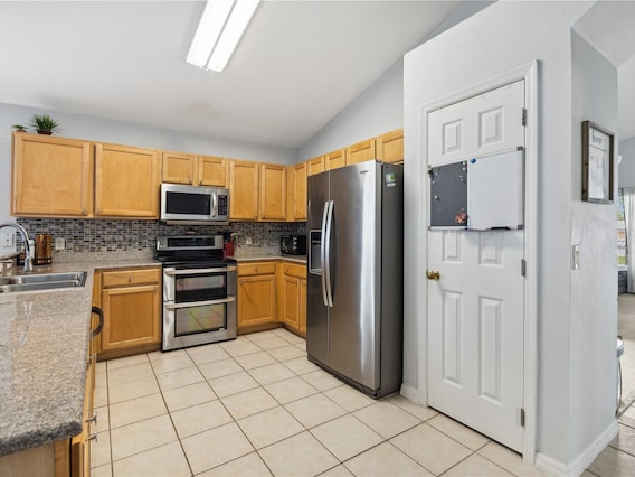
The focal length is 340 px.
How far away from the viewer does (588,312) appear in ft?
6.02

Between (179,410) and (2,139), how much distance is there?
10.1 feet

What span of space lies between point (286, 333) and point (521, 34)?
3.54 metres

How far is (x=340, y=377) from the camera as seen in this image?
2.86 m

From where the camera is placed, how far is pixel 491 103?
6.67ft

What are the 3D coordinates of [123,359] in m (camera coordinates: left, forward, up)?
(1.86, 3.26, -1.16)

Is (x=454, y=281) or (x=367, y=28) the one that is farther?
(x=367, y=28)

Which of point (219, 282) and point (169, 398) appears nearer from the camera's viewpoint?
point (169, 398)

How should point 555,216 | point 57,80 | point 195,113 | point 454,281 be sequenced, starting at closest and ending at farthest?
1. point 555,216
2. point 454,281
3. point 57,80
4. point 195,113

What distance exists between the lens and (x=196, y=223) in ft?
12.8

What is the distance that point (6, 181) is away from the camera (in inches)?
127

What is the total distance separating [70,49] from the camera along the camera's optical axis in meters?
2.70

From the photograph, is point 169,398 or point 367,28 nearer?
point 169,398

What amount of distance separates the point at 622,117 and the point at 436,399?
251 inches

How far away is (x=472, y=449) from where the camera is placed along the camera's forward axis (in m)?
1.95

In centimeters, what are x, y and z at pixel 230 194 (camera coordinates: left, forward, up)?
(105, 411, 53)

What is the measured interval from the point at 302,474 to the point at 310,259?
1.77 meters

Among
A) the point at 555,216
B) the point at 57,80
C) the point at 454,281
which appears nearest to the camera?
the point at 555,216

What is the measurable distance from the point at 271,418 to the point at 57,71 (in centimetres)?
332

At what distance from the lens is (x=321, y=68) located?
11.2ft

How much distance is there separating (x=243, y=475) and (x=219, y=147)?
3.66m

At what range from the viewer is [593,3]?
1.64 meters

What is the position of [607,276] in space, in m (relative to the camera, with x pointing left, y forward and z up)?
(-1.70, 2.01, -0.22)
